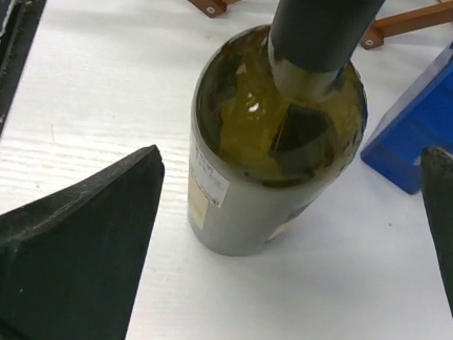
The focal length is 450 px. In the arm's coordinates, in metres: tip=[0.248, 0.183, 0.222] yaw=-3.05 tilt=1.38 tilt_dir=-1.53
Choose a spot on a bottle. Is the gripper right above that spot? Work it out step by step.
Bottle: pixel (279, 110)
Where the gripper would land: (270, 185)
Error right in the picture ≈ -0.002 m
Error up in the picture ≈ 0.018 m
Picture right, in the arm's axes = (cos(yaw), sin(yaw)) = (cos(-3.05), sin(-3.05)) = (-0.996, -0.091)
Picture up, in the arm's axes = (-sin(yaw), cos(yaw)) = (0.091, -0.996)
Move = error right * picture right + error up * picture up = -0.002 * (-0.996, -0.091) + 0.018 * (0.091, -0.996) = (0.004, -0.018) m
New position = tip + move = (0.248, 0.183) + (0.004, -0.018) = (0.252, 0.165) m
Length of the move = sqrt(0.004^2 + (-0.018)^2) = 0.018 m
Lined up (within 0.02 m)? 0.018 < 0.02, so yes
